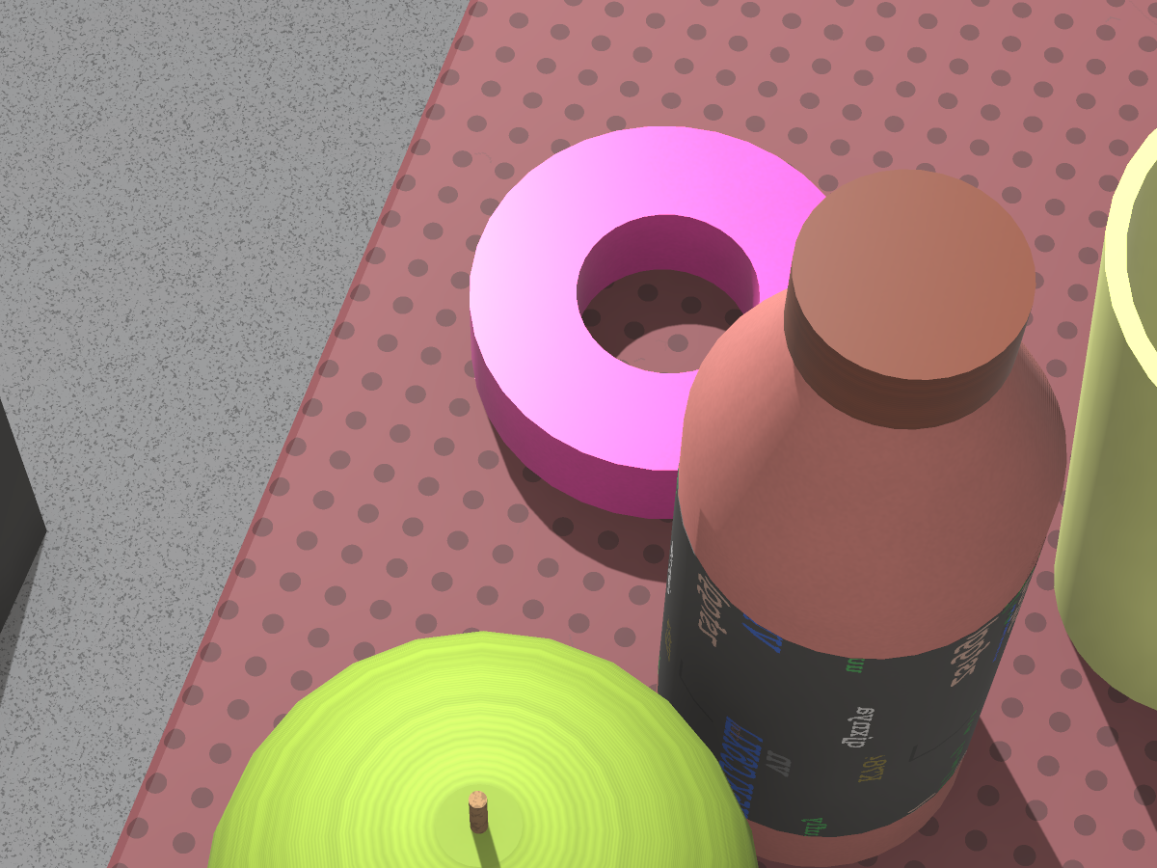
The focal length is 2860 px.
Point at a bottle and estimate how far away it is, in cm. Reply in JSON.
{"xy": [861, 516], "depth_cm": 36.9}
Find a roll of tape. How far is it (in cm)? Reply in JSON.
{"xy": [596, 242], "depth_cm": 50.2}
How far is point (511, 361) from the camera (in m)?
0.491
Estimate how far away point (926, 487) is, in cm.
36.6
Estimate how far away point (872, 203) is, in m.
0.355
